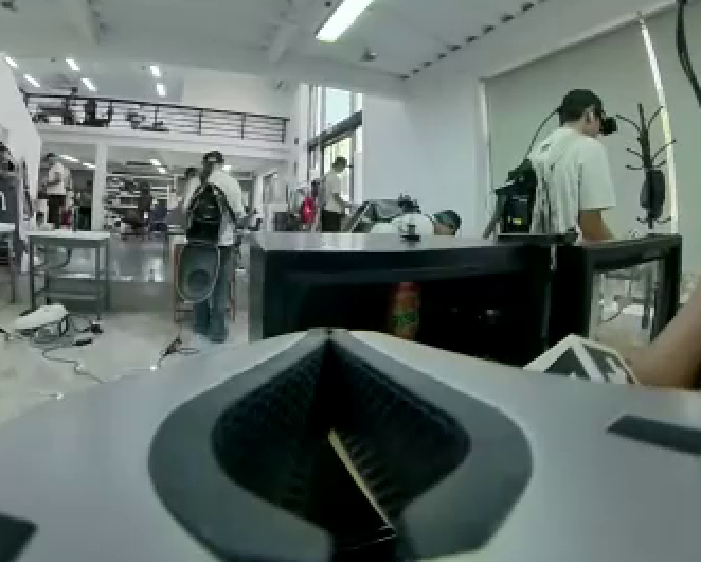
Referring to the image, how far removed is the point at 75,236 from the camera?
2255 millimetres

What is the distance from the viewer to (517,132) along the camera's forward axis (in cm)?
270.1

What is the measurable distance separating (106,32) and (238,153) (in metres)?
2.261

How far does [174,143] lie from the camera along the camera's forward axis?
3.673 meters

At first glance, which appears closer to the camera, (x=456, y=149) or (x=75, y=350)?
(x=75, y=350)

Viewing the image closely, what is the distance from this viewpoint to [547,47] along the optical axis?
2.005 m

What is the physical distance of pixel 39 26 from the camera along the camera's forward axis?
5.179 ft

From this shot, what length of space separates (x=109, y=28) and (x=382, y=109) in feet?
11.808

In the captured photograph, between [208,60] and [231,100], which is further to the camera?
[231,100]

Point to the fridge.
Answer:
(426, 287)

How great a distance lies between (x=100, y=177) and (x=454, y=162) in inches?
181.32

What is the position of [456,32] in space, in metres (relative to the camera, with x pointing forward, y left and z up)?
(2.415, -1.111, 2.319)

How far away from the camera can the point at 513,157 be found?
2.828 metres

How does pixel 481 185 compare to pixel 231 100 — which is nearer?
pixel 481 185

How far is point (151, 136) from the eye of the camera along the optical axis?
3.556m

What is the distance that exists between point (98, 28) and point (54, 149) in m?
2.380

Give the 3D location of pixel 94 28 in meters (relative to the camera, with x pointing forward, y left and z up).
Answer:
(1.788, 2.425, 2.163)

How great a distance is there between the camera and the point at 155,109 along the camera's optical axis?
342.2 cm
